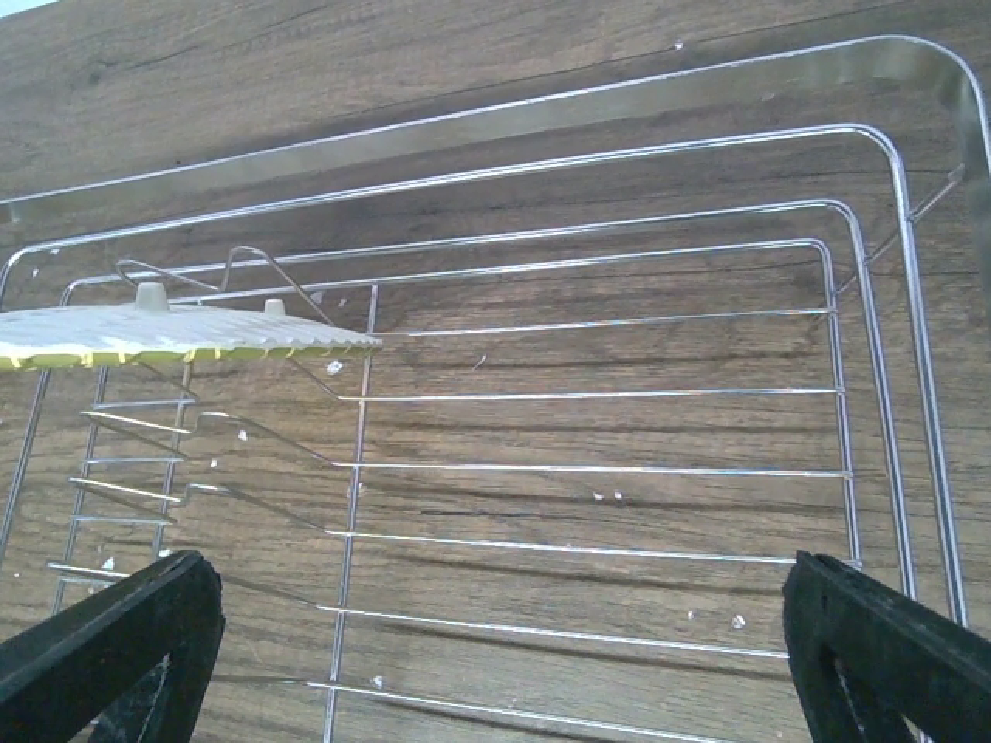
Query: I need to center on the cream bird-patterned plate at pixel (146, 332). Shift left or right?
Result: left
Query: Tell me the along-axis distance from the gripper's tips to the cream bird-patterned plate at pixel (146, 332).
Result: 7.5 centimetres
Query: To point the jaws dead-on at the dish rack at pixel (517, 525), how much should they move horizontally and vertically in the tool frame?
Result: right 0.8 centimetres; down 10.1 centimetres
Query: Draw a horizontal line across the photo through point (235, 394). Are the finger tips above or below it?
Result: below
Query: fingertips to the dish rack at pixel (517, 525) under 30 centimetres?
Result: yes
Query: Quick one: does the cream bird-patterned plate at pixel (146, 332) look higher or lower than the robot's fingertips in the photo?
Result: higher
